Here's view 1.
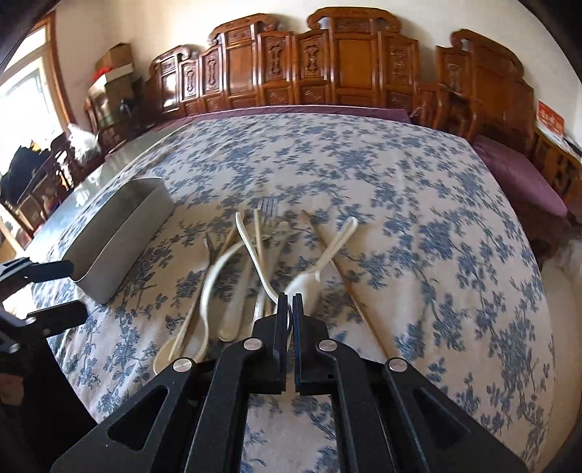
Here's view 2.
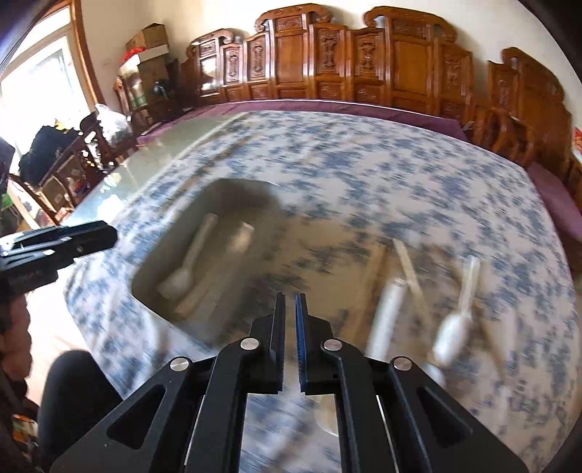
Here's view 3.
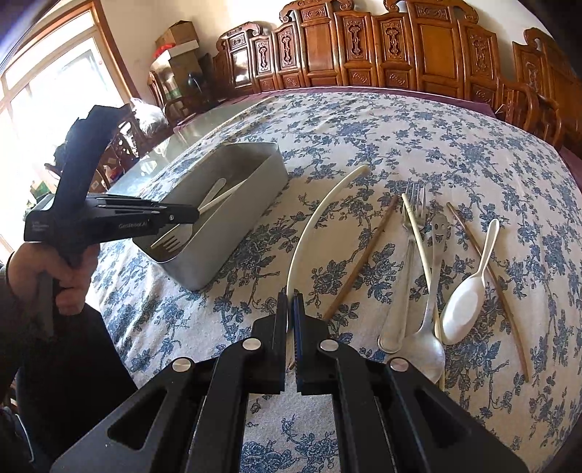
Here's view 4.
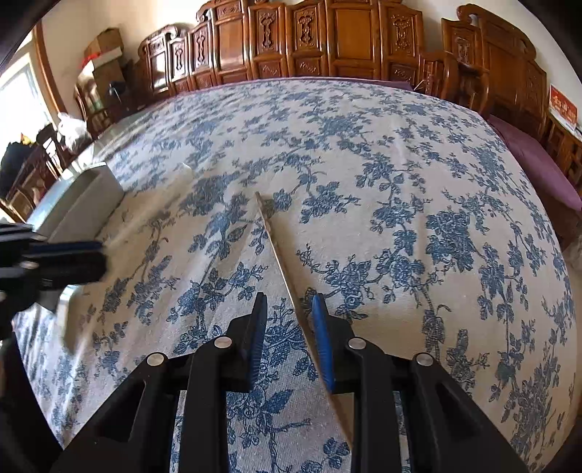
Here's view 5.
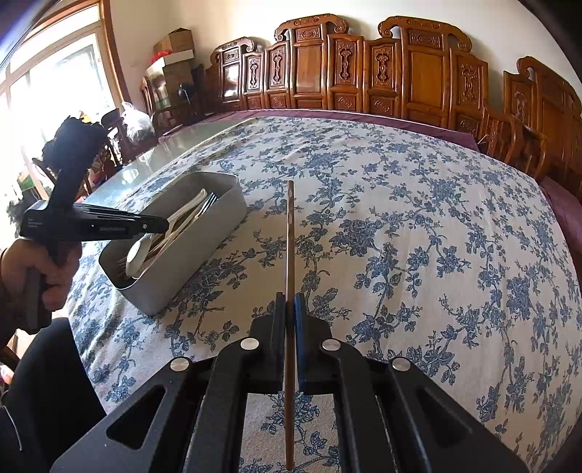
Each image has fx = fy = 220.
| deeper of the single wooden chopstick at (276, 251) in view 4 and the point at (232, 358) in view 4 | the single wooden chopstick at (276, 251) in view 4 |
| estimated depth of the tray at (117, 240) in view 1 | 22.4 cm |
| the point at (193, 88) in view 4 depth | 116.3 cm |
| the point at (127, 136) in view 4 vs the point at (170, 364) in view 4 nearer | the point at (170, 364) in view 4 |
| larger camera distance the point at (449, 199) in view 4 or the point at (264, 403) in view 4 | the point at (449, 199) in view 4 |
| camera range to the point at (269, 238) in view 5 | 27.4 cm |
